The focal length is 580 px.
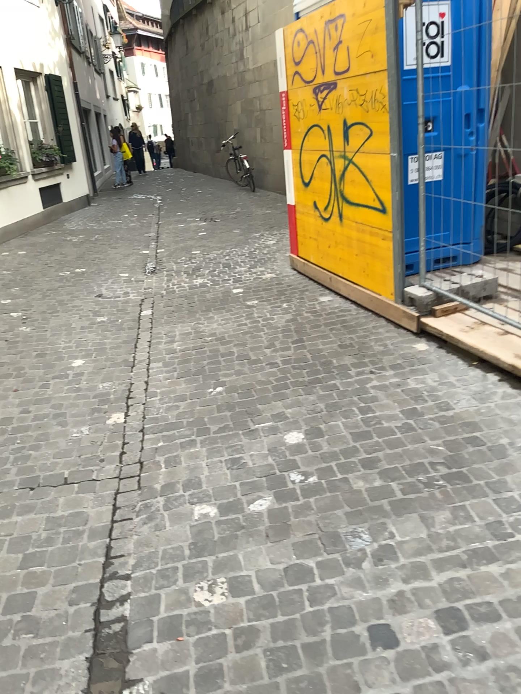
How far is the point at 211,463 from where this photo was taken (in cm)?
269

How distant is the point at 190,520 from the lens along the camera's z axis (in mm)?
2316

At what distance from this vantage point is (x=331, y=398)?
3.14m

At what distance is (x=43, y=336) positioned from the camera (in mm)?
4465

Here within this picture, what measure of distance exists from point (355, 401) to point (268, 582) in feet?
4.31

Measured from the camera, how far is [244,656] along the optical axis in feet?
5.57

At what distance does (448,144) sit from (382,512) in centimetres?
332

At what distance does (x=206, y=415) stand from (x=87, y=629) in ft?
4.62

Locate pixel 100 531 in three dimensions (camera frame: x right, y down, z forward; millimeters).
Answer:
(-635, 768, 2305)

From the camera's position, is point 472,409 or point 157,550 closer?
point 157,550

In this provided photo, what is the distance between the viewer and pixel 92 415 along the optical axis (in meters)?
3.24

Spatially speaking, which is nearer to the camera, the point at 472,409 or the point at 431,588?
the point at 431,588

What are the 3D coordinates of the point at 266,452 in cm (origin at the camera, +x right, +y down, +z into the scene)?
(3, 54, 273)

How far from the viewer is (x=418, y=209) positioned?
464 centimetres

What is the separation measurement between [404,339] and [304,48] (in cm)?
263

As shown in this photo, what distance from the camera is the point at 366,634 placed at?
1.72 m

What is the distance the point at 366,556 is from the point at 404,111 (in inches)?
136

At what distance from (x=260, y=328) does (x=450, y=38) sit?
2.56m

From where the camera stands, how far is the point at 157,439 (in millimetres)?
2945

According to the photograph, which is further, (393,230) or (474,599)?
(393,230)

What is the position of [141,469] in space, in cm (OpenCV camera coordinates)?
(-55, 61, 270)

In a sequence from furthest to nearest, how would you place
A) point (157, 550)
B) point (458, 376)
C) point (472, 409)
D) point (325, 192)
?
point (325, 192) > point (458, 376) > point (472, 409) > point (157, 550)

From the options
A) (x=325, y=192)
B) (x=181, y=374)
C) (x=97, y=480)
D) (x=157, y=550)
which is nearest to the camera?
(x=157, y=550)
